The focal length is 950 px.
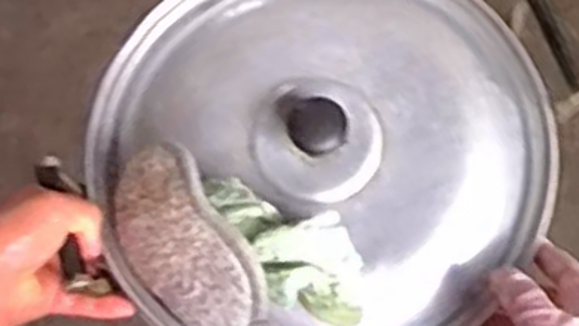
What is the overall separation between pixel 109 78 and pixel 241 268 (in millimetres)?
192

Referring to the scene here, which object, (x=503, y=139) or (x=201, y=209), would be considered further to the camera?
(x=503, y=139)

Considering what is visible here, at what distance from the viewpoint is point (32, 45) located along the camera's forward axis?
1791 millimetres

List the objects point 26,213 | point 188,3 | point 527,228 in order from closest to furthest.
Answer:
1. point 26,213
2. point 527,228
3. point 188,3

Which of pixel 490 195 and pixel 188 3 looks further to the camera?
pixel 188 3

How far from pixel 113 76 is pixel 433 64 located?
21.8cm

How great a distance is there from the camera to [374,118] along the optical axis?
24.06 inches

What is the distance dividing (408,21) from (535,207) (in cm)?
14.9

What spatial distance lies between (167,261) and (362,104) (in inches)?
6.32

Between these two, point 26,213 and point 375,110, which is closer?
point 26,213

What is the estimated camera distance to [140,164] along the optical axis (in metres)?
0.58

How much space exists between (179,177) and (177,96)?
9.6 centimetres

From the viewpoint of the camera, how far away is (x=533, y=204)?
606mm

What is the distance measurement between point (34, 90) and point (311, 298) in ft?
4.41

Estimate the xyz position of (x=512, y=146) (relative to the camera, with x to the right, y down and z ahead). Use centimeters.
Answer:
(14.3, -1.1, 61.0)

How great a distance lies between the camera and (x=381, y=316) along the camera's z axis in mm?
585

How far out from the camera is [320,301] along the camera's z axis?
1.823 ft

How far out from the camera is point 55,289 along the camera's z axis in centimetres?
58.8

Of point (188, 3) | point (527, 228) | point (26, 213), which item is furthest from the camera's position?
point (188, 3)

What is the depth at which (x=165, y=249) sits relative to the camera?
0.56m

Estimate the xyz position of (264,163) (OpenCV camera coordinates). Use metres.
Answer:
(-0.016, 0.000, 0.602)

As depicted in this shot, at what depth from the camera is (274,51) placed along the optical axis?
63.4cm

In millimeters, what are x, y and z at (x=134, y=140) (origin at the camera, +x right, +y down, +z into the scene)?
(-105, -15, 646)
